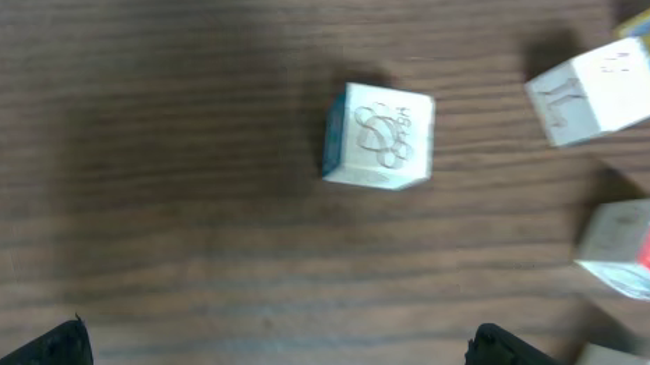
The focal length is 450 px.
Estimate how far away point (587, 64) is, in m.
0.171
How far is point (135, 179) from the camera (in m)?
0.170
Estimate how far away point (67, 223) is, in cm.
16.4
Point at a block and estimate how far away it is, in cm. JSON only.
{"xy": [599, 94], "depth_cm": 17.0}
